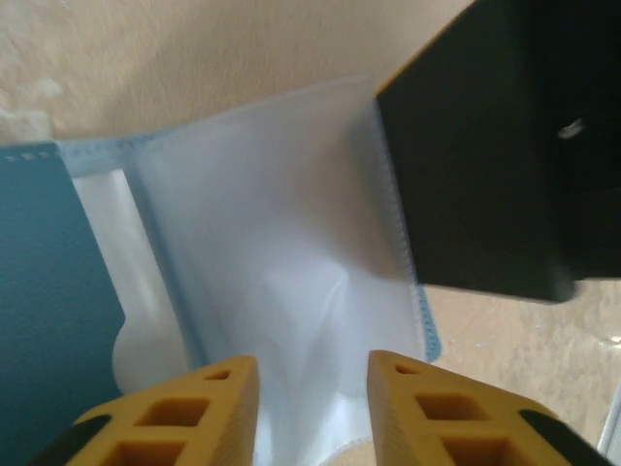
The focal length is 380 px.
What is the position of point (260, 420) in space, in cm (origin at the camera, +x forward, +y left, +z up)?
(11.6, 1.4, -5.9)

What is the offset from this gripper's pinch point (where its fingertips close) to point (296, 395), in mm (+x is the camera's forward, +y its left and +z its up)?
(30, 4, -20)

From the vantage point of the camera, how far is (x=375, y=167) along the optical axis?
143 millimetres

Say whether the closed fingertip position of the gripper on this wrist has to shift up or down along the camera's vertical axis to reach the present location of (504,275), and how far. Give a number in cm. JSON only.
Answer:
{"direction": "up", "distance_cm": 2.5}

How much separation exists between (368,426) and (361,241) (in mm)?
68

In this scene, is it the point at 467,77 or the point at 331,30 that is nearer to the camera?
the point at 467,77

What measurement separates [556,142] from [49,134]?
0.108m

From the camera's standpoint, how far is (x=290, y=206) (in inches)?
4.86

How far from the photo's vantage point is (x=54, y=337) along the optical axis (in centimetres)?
8.8

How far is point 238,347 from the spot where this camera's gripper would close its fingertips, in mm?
29

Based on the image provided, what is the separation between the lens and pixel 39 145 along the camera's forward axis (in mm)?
88

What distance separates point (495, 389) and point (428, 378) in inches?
0.48

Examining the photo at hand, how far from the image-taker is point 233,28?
0.115 meters

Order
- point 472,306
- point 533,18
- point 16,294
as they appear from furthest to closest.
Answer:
point 472,306 → point 16,294 → point 533,18

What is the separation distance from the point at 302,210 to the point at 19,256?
0.077m

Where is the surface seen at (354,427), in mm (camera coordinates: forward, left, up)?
(135, -17, -71)

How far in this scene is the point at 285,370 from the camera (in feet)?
0.398

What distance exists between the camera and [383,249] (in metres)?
0.144

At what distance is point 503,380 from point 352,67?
16.2 centimetres

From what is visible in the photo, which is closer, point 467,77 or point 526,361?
point 467,77

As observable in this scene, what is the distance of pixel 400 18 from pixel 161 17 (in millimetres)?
96

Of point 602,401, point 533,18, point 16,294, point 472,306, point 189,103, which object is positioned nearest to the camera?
point 533,18

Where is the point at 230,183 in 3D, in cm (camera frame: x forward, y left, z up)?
(11.3, 2.3, 1.4)

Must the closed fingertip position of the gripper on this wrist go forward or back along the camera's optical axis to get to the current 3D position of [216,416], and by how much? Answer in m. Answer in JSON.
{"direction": "back", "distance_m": 0.029}

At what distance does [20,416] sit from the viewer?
0.279 ft

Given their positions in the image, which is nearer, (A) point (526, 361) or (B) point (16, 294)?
(B) point (16, 294)

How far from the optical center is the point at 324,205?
13.0 centimetres
